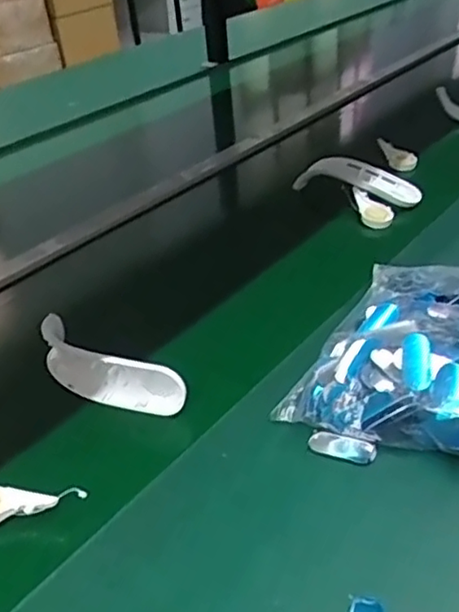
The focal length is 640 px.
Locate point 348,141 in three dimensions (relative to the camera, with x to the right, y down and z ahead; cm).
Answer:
(48.0, -66.1, 259.0)

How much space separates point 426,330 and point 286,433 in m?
0.167

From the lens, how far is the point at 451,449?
20.59 inches

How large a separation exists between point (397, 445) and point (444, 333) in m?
0.120

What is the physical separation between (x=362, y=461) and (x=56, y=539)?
27.1 cm

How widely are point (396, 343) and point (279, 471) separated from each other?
0.163 metres

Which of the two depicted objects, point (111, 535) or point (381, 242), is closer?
point (111, 535)

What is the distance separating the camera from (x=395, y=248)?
0.943m

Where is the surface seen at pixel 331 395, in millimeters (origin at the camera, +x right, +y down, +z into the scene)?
(92, 80, 568)

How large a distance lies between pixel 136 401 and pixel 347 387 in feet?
0.696

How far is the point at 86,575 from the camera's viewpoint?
463mm

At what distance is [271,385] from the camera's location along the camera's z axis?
0.626 meters

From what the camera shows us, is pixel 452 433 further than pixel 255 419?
No

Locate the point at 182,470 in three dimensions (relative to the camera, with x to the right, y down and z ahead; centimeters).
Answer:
(-4.0, 14.0, 53.9)

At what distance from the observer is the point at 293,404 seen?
58.1 centimetres

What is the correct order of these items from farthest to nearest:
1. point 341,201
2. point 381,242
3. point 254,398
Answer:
point 341,201
point 381,242
point 254,398

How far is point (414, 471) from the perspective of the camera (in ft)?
1.737

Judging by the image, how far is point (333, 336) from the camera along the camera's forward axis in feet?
2.076

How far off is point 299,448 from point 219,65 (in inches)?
49.58

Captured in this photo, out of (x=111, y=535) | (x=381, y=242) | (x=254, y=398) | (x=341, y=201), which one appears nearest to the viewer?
(x=111, y=535)

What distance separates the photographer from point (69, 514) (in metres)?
0.552

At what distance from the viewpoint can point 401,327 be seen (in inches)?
23.85

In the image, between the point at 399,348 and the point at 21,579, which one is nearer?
the point at 21,579
